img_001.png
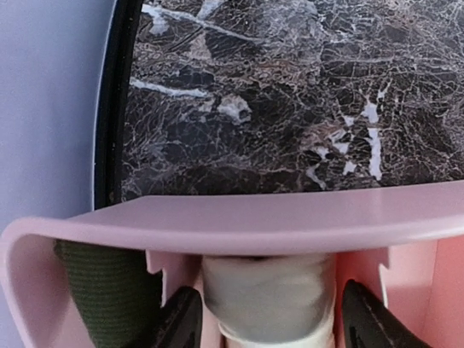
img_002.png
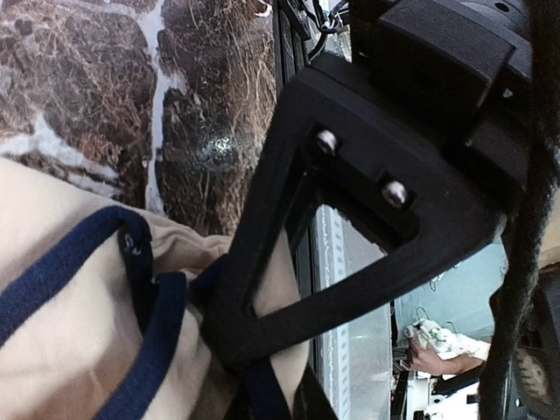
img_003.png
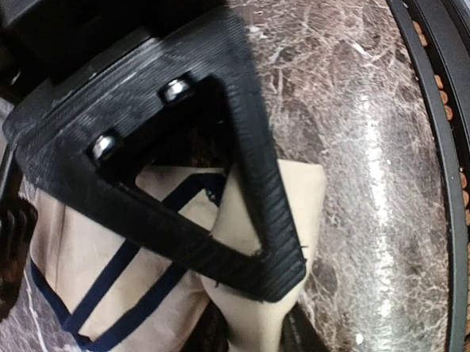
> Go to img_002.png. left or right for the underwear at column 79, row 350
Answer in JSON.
{"value": "left"}
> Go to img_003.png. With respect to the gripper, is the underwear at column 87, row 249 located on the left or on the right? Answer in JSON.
{"value": "left"}
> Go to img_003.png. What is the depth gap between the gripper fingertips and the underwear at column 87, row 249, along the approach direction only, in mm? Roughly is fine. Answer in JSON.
{"value_mm": 27}
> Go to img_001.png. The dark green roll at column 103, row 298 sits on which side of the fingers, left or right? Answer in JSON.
{"value": "left"}
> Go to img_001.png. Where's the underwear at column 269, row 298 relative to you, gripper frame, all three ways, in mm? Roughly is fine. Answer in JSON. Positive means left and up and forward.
{"left_mm": 1, "up_mm": 13, "forward_mm": -9}
